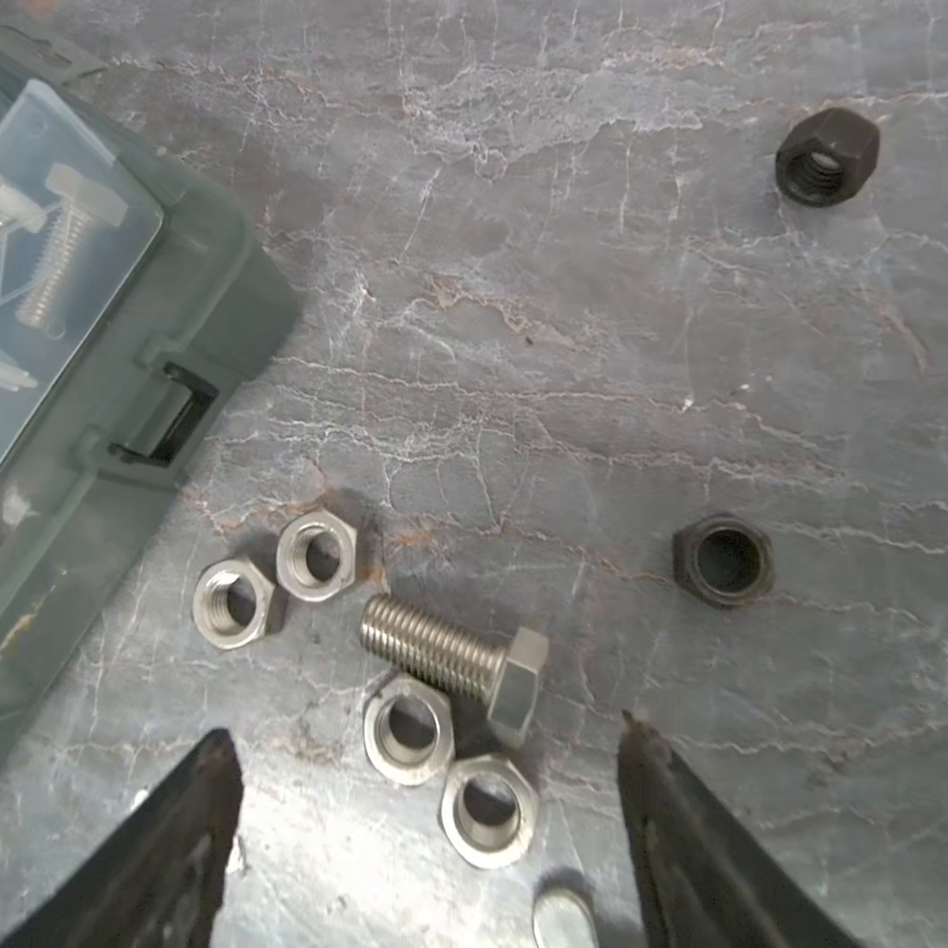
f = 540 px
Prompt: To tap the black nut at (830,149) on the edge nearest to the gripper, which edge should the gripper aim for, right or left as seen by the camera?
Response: left

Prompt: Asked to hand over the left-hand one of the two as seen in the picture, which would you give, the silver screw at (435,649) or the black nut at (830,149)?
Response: the silver screw

